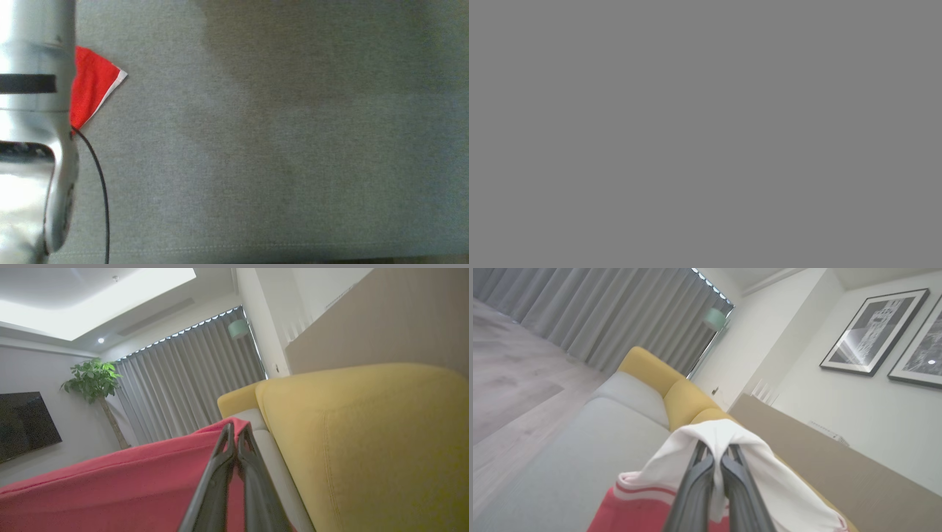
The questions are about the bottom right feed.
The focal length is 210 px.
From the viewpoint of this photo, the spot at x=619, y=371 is 7.6 ft away.
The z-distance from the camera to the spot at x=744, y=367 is 6.6 ft.
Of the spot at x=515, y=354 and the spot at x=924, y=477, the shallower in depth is the spot at x=924, y=477.
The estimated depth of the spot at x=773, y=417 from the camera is 4.3 ft.
